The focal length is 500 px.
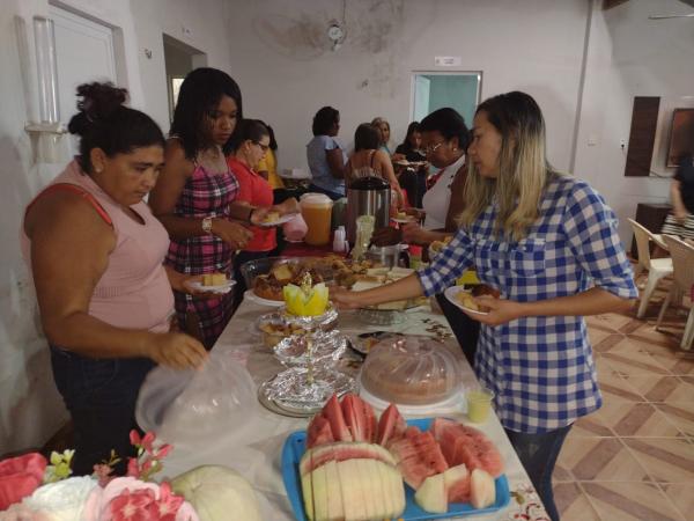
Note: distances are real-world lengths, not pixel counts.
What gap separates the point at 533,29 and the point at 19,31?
18.2ft

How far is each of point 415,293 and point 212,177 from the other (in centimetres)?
100

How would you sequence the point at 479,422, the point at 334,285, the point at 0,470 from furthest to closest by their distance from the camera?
the point at 334,285 > the point at 479,422 > the point at 0,470

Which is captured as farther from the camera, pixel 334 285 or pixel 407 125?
pixel 407 125

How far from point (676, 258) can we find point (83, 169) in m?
3.97

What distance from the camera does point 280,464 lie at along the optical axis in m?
0.97

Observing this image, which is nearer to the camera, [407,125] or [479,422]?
[479,422]

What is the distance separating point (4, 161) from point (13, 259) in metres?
0.41

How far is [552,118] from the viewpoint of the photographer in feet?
20.3

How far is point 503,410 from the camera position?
4.49 ft

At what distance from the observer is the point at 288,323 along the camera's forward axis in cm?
140

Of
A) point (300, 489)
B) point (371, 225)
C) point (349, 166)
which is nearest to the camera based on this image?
point (300, 489)

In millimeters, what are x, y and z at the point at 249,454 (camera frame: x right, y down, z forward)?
(-197, 390, 998)

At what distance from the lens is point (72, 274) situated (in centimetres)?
106

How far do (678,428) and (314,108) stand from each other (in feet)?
16.5

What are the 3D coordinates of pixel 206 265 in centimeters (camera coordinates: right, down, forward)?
(-60, 2, 212)

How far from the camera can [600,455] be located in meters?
2.41

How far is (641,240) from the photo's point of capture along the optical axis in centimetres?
431

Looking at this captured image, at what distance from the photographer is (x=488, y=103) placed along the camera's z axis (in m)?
1.34

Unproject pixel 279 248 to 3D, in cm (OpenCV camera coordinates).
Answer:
(-45, -8, 328)

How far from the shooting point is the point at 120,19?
314 cm

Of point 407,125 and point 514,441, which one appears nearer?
point 514,441

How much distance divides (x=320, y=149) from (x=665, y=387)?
3063 millimetres
